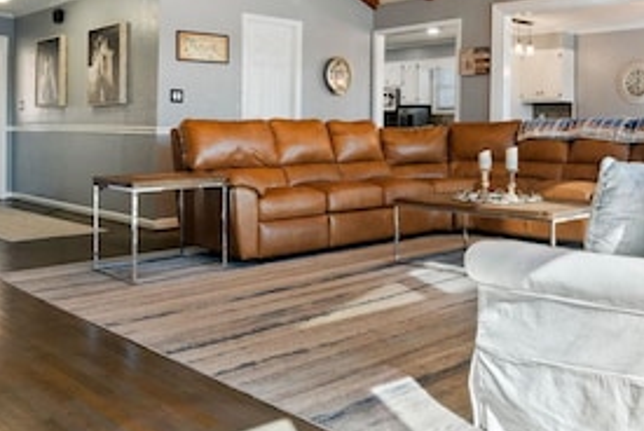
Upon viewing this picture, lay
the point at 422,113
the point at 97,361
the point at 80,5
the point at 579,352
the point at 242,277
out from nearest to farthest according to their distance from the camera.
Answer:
the point at 579,352 → the point at 97,361 → the point at 242,277 → the point at 80,5 → the point at 422,113

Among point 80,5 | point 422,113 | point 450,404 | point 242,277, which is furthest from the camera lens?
point 422,113

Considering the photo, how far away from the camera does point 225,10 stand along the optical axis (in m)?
7.31

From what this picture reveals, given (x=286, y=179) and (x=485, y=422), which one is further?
(x=286, y=179)

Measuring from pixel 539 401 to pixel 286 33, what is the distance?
647 cm

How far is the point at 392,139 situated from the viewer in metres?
6.57

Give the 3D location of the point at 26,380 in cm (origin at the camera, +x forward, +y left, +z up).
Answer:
(291, 105, -58)

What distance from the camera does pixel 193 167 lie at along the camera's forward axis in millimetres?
5259

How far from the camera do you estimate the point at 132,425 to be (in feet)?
7.98

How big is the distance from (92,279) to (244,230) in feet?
3.07

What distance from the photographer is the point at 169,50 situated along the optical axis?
699 centimetres

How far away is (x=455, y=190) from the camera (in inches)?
223

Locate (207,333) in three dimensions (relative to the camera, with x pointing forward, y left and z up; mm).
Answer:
(3379, 482, -508)

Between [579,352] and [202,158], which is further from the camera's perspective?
[202,158]

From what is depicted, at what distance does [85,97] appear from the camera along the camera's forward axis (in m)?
8.07

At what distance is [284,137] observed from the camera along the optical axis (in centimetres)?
582

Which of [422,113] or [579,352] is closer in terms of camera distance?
[579,352]

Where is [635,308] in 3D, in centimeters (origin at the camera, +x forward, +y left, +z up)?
(176, -81, -24)

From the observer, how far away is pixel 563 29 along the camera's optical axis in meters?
9.52

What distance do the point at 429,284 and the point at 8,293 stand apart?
92.4 inches

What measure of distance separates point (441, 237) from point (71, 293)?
9.13 ft

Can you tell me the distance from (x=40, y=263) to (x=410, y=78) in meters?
7.47

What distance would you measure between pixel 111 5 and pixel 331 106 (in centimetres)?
257
